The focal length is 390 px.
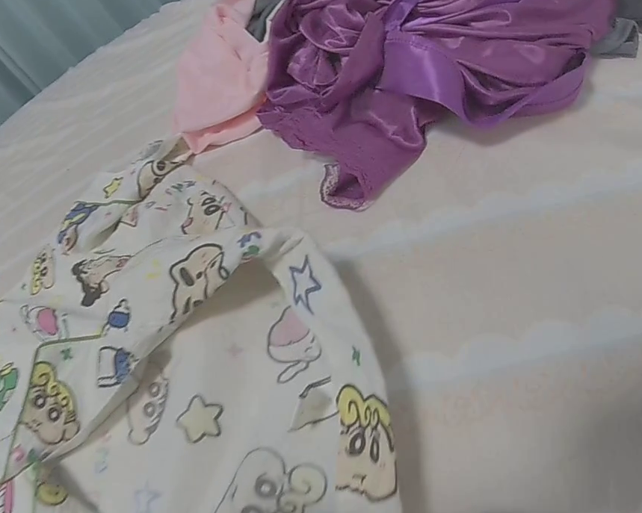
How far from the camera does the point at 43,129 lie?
2.198ft

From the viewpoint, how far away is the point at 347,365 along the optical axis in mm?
152

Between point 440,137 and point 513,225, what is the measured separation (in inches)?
3.25

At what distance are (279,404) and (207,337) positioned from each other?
53mm

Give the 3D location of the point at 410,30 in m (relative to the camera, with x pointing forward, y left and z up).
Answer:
(0.238, -0.059, 0.143)

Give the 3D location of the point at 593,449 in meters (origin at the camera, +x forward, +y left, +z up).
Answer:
(0.120, -0.105, -0.063)

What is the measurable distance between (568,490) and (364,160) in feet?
0.616

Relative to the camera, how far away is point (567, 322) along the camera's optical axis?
0.507 ft

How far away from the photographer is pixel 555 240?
181mm

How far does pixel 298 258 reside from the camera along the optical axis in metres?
0.178

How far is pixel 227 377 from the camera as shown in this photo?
0.566 feet

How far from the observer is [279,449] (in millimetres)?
144

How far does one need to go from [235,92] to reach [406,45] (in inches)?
5.71

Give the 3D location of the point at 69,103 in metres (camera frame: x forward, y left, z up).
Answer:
(0.701, 0.499, 0.349)

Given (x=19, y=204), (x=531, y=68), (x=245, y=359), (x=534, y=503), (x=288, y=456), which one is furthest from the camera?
(x=19, y=204)

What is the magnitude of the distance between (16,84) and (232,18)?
5.025 ft

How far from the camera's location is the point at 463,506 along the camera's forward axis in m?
0.120

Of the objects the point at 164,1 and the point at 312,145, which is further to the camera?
the point at 164,1

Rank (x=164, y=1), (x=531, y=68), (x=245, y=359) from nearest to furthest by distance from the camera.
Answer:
(x=245, y=359), (x=531, y=68), (x=164, y=1)

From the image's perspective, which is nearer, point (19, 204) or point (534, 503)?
point (534, 503)

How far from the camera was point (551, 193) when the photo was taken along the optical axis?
0.199m

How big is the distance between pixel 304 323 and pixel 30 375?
171 millimetres

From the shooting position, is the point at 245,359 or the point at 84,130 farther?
the point at 84,130
